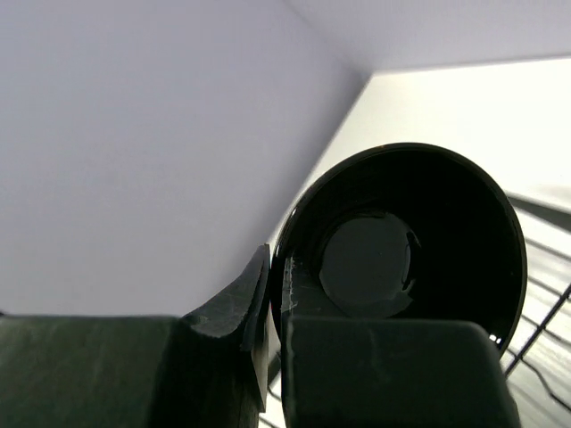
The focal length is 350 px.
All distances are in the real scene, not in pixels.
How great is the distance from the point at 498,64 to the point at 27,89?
0.636 meters

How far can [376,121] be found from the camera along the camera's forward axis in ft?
1.893

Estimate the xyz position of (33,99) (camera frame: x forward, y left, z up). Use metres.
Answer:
(0.501, 0.375, 0.163)

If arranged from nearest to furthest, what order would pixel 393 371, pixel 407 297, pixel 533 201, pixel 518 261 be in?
pixel 393 371, pixel 518 261, pixel 407 297, pixel 533 201

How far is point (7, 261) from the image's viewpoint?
546 mm

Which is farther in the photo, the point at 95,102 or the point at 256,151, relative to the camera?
the point at 256,151

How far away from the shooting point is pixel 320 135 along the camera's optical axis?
706mm

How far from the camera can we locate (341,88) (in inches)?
27.36

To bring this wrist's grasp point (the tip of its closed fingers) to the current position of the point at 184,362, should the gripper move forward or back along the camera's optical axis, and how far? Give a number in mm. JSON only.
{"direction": "back", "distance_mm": 110}

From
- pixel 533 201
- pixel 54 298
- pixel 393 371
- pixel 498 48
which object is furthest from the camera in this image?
pixel 54 298

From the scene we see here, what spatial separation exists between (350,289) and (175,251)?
54.5 centimetres

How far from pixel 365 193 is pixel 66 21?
553 millimetres

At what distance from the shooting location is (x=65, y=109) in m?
0.523

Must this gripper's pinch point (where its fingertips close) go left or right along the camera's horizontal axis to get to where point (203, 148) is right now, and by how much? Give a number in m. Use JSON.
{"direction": "left", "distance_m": 0.153}

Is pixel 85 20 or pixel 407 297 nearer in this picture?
pixel 407 297

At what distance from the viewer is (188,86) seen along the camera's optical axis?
23.04 inches

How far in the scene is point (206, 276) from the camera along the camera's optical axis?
69.7 cm

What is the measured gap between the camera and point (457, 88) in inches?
18.23

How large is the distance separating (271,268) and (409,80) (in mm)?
529

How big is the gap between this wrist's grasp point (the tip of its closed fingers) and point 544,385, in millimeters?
243

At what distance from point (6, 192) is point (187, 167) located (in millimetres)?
268

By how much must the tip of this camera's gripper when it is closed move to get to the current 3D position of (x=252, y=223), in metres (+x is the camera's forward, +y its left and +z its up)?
(0.553, 0.076, -0.004)

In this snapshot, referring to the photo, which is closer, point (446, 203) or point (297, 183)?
point (446, 203)

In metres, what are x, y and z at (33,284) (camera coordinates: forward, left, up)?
(0.572, 0.428, -0.120)

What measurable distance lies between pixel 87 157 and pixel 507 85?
0.600 m

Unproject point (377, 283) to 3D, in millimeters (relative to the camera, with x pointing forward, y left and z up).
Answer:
(176, -43, -36)

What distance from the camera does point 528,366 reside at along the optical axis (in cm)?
26.6
